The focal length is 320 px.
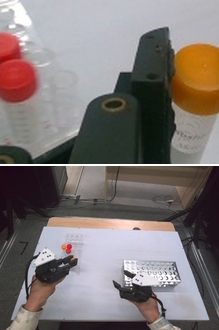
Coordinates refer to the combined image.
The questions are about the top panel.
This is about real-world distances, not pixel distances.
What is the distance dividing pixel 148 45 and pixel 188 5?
1.146ft

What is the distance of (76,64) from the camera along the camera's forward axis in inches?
13.63

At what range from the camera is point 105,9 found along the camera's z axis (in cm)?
40.8

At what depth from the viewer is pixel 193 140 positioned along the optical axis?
13.0 centimetres

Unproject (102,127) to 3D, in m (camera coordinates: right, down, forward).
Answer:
(-0.001, 0.009, 0.068)

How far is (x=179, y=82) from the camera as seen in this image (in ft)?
0.321

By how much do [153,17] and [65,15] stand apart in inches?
4.22

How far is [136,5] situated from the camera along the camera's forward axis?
1.366ft

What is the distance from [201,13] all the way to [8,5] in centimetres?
23.9

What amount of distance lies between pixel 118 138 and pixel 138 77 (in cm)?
2.1

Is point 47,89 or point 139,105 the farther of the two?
point 47,89

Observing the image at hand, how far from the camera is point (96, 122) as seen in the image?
7.0 centimetres

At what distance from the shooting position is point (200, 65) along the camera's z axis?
4.01 inches

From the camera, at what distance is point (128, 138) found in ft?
0.210

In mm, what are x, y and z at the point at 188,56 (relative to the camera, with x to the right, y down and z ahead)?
(27, -9, 108)

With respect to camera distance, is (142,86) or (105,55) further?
(105,55)

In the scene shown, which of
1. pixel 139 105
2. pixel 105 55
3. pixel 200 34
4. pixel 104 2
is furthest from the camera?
pixel 104 2

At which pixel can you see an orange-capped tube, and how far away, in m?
(203, 84), 0.095 m
